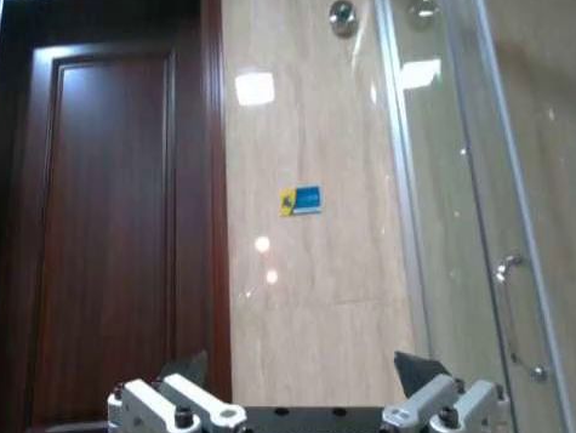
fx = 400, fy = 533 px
Taking the spot at (420, 290) as the closer one, how much farther is the spot at (166, 167)? Report lengths in inches. Write numbers in words.

Seven inches

As seen in the photo, which lies farther from the camera: the spot at (280, 24) or the spot at (229, 386)?

The spot at (280, 24)

I'd like the distance from the camera to the spot at (257, 209). Report lengths in inches. Write numbers in words.

Forty-three inches

How far does the camera sit from the spot at (3, 170)? Report lengths in inches. Write numbers in words.

Forty-eight inches

I want to know how far the spot at (229, 386) is from the spot at (166, 167). Report lengths in inches. Write numbers in words.

Twenty-two inches

